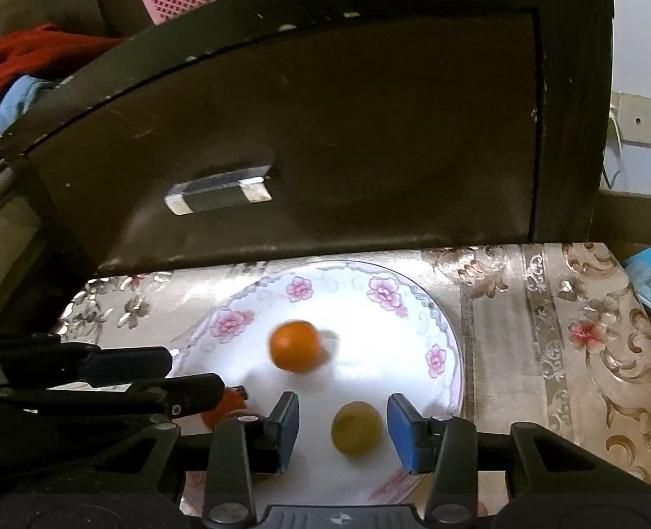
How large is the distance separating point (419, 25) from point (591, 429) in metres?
0.24

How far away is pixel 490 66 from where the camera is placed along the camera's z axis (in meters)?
0.18

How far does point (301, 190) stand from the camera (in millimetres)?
272

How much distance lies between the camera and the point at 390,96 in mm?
210

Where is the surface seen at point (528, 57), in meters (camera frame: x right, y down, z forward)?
(0.111, -0.121, 0.169)

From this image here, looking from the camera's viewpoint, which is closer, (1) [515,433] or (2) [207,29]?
(1) [515,433]

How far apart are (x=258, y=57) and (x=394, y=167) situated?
0.374 ft

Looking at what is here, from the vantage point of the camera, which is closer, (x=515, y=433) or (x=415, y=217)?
(x=515, y=433)

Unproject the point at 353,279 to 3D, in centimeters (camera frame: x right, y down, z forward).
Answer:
(1.8, 1.0, 25.1)

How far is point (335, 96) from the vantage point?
0.715 feet

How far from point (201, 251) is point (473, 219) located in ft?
0.77

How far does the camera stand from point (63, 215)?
0.35 m

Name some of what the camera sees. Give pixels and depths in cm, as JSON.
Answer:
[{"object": "orange mandarin", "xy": [294, 347], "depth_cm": 22.2}, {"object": "plate", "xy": [393, 276], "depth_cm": 23.2}, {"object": "flower-patterned tablecloth", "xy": [572, 338], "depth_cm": 19.5}, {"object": "yellow-brown round fruit", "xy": [357, 429], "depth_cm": 17.3}]

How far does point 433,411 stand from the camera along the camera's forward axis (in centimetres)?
17.2

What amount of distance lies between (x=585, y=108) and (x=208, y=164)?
0.26 meters

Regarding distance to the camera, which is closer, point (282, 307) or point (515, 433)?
point (515, 433)

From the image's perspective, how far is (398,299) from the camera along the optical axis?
228 millimetres

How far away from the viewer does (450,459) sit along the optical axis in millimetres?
68
